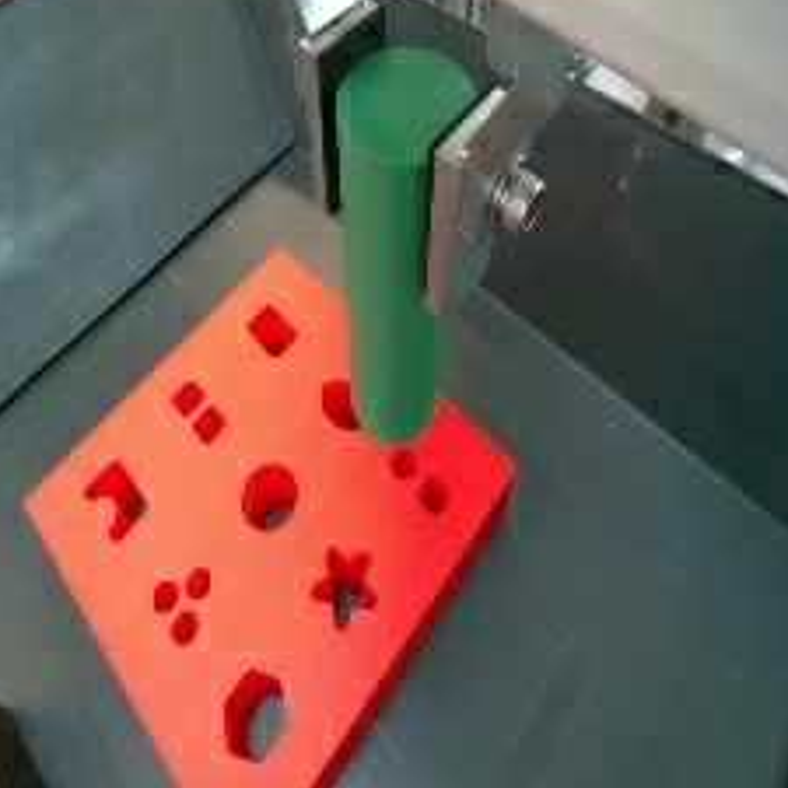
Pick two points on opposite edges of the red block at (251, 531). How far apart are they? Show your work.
Physical size ≈ 23.1 cm
Opposite edges: (123, 403), (395, 675)
Size in the image = sqrt((395 - 123)^2 + (675 - 403)^2) = 385 px
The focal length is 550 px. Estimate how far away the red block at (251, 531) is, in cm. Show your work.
Depth = focal length * physical size / size in the image = 550 * 23.1 / 385 = 33.0 cm
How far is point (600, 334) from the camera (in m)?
0.411
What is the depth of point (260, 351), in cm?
40.0
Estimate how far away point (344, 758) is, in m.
0.306
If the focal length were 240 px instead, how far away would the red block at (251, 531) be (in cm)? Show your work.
Depth = focal length * physical size / size in the image = 240 * 23.1 / 385 = 14.4 cm
